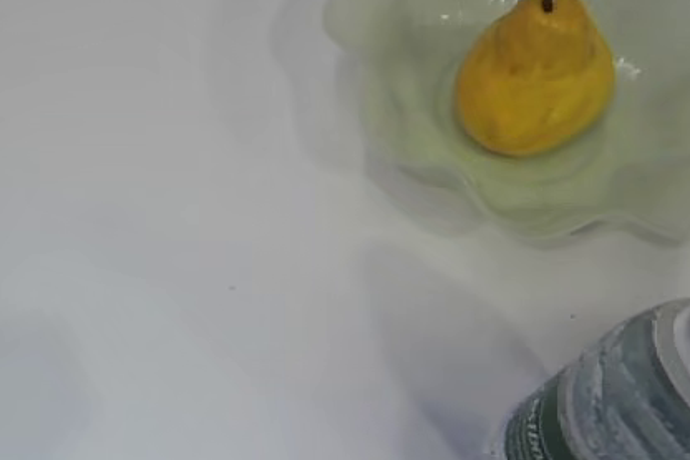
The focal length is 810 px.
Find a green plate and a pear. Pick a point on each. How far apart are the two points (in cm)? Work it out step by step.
Green plate: pixel (684, 158), depth ≈ 41.4 cm
Pear: pixel (534, 72), depth ≈ 37.4 cm
Difference across the image ≈ 9.4 cm
Depth difference = 41.4 - 37.4 = 4.0 cm
Straight-line distance = √(difference across the image² + depth difference²) = √(9.4² + 4.0²) = 10.2 cm
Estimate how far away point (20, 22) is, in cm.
44.9
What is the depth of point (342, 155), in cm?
42.6
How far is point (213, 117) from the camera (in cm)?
43.1
